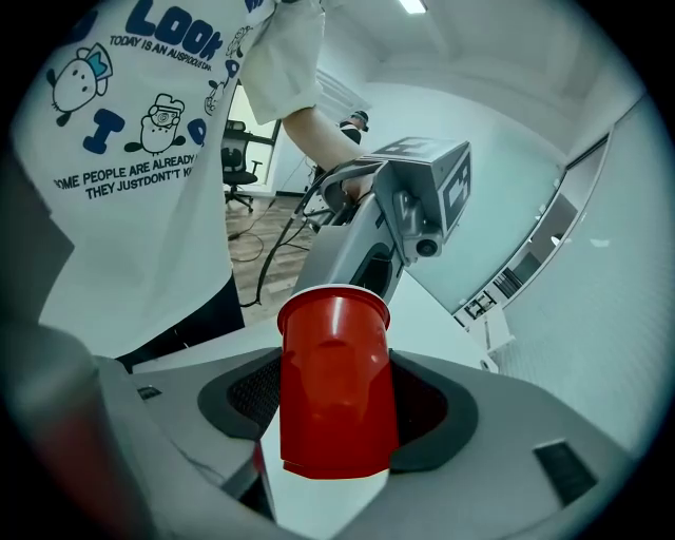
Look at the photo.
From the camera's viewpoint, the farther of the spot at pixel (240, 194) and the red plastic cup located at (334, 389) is the spot at pixel (240, 194).
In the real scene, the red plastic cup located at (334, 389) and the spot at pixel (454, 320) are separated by 63 centimetres, point to point.
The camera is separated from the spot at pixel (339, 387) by 7 centimetres.
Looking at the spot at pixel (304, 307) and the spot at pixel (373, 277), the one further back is the spot at pixel (373, 277).
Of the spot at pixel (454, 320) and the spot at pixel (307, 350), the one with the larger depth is the spot at pixel (454, 320).
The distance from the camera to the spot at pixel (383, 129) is 182 centimetres.
